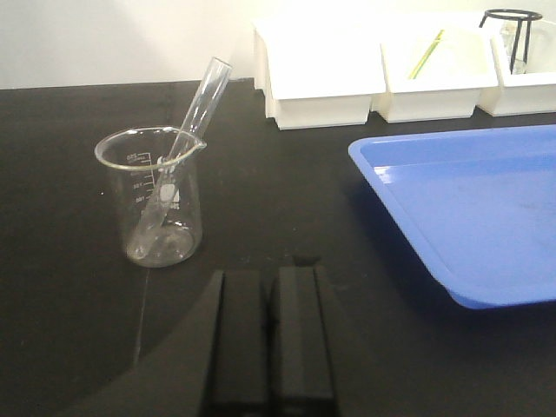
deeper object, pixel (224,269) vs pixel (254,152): pixel (254,152)
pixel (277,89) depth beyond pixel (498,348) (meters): 0.271
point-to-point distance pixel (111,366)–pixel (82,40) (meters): 0.651
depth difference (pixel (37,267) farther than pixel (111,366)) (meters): 0.081
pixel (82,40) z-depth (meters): 0.757
